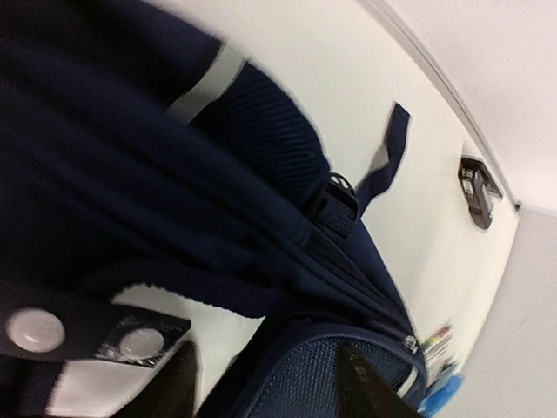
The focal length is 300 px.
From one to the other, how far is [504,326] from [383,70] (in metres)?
0.79

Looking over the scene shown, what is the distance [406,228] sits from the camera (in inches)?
11.92

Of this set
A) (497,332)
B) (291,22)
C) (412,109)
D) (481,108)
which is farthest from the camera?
(497,332)

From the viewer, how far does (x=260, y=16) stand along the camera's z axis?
0.18 meters

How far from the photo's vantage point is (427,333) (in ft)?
1.33

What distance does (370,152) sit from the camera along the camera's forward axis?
25.1 centimetres

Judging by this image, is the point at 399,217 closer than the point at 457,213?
Yes

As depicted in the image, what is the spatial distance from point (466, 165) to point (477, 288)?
0.33 metres

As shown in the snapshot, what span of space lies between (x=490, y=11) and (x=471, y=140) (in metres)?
0.21

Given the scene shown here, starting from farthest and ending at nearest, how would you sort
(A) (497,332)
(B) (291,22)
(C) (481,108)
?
(A) (497,332)
(C) (481,108)
(B) (291,22)

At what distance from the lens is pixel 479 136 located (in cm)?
40.8

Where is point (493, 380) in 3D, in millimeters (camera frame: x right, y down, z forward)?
(615, 488, 555)

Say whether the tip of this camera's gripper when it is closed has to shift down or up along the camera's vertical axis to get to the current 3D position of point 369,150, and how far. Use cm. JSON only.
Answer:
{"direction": "up", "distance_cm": 9.9}

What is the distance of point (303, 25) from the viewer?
0.639 ft

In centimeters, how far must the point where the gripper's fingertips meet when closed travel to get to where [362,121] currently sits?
20.6

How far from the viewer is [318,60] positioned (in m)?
0.21

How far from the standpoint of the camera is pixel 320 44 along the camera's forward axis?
20.5cm

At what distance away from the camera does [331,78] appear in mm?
216

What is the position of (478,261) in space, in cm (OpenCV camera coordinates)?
(40.0, 11.2, 47.0)

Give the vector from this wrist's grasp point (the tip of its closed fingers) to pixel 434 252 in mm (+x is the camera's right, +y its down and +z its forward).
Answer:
(218, 14, 258)

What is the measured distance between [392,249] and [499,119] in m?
0.30

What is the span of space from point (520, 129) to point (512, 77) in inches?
5.40

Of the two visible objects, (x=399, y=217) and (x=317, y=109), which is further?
(x=399, y=217)

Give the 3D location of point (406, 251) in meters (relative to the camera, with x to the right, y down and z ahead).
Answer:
(0.153, 0.054, 0.311)

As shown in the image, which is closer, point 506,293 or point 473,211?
point 473,211

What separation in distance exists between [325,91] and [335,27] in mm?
58
